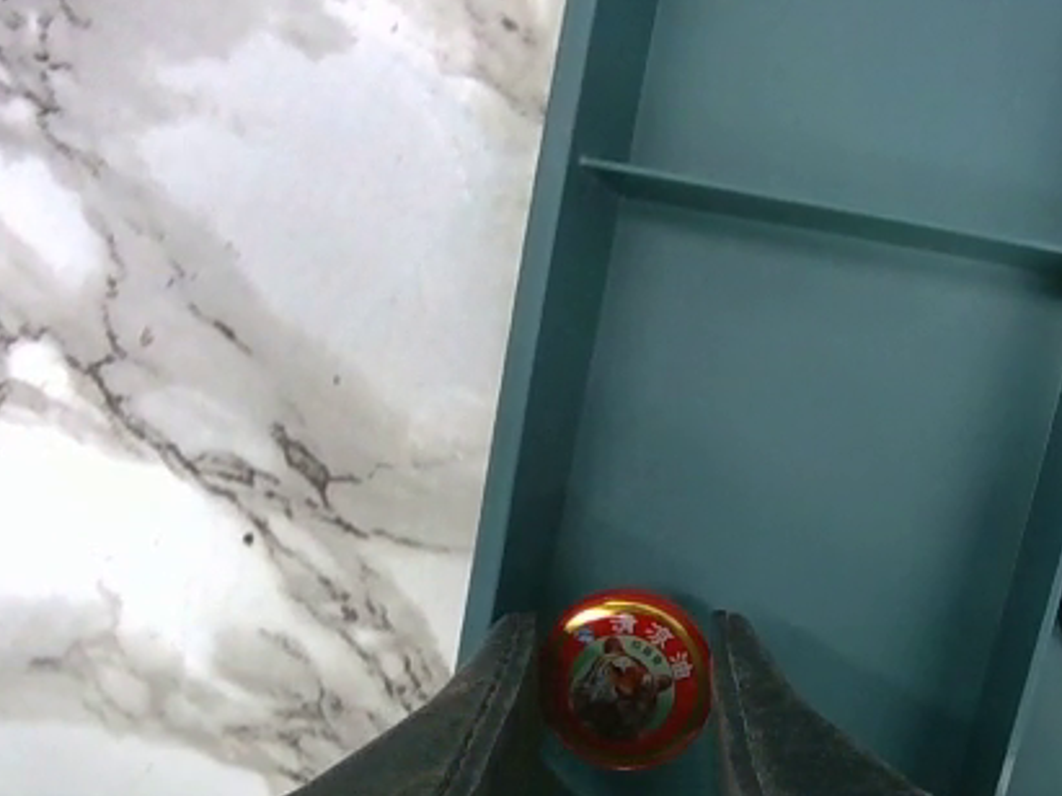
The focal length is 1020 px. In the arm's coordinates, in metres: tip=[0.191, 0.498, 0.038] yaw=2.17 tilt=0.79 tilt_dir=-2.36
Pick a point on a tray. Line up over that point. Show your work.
Tray: pixel (921, 184)
Spot straight below the gripper: (632, 640)
Error right in the image ≈ 0.041 m
Error up in the image ≈ 0.067 m
Image right, in the arm's axes = (cos(yaw), sin(yaw)) = (cos(2.17), sin(2.17)) = (-0.564, 0.826)
Image up, in the arm's axes = (-sin(yaw), cos(yaw)) = (-0.826, -0.564)
Move = error right × image right + error up × image up = 0.041 × (-0.564, 0.826) + 0.067 × (-0.826, -0.564) = (-0.078, -0.004) m
New position = tip + move = (0.191, 0.498) + (-0.078, -0.004) = (0.113, 0.494) m
Distance to move = √((-0.078)² + (-0.004)²) = 0.078 m
Already lined up (within 0.02 m)? 0.078 ≥ 0.02, so no
